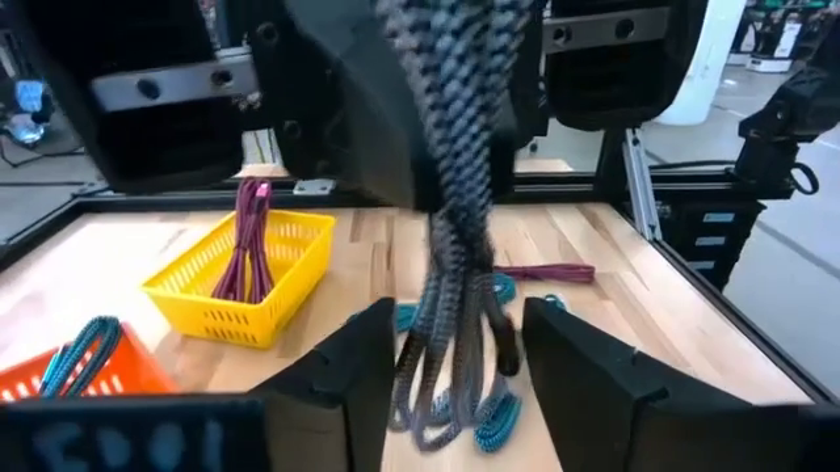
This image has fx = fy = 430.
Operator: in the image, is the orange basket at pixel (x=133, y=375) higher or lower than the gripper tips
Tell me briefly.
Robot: In the image, the orange basket at pixel (x=133, y=375) appears lower than the gripper tips.
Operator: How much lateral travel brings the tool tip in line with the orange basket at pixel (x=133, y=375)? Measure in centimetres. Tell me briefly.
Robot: 21.1 centimetres to the left, more or less.
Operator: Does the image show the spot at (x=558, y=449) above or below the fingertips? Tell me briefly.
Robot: The spot at (x=558, y=449) appears below the fingertips in the image.
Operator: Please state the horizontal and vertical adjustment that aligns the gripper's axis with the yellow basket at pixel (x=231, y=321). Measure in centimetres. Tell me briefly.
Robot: 16.7 centimetres to the left and 12.4 centimetres down.
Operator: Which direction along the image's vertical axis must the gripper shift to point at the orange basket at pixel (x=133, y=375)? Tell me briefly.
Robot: Shift down.
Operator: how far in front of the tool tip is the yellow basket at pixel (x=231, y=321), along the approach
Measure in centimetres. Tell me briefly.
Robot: 20.4 centimetres ahead.
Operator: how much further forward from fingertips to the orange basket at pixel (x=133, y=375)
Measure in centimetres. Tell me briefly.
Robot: Estimated 14.4 centimetres.
